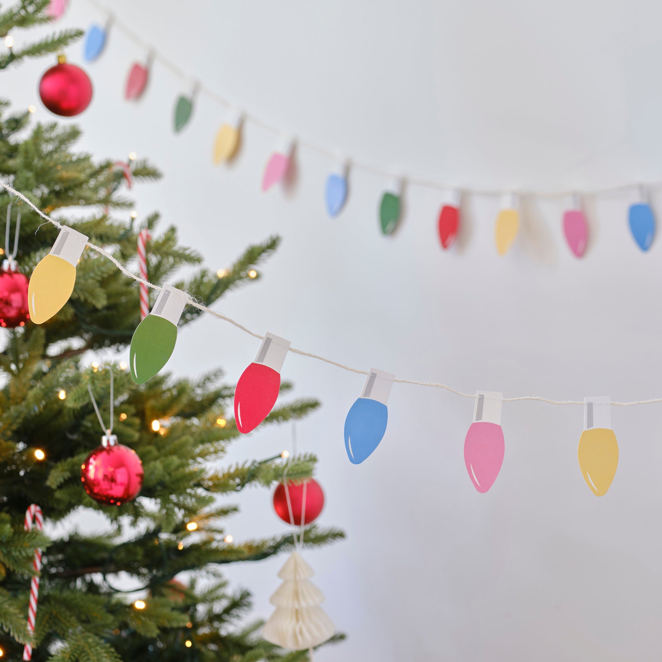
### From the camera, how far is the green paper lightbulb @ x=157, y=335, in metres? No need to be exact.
0.99 metres

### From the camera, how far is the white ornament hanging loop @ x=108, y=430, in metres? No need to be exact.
1.17 metres

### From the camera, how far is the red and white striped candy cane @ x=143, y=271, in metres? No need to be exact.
1.21 metres

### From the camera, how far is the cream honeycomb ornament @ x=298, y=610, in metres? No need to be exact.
1.31 metres

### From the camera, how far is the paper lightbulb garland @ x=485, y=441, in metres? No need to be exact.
1.05 metres

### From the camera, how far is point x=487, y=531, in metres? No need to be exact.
1.58 metres

